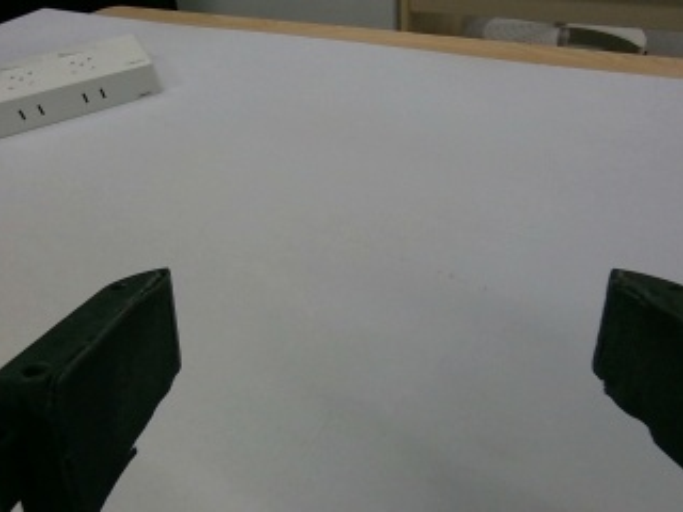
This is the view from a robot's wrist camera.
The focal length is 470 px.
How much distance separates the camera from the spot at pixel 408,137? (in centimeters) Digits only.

28.3

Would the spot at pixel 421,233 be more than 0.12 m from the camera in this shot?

Yes.

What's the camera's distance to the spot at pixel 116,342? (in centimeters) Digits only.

7.0

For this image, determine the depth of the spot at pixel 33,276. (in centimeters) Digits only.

22.1

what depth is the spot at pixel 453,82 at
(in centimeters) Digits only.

33.5

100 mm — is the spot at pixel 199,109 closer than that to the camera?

No.

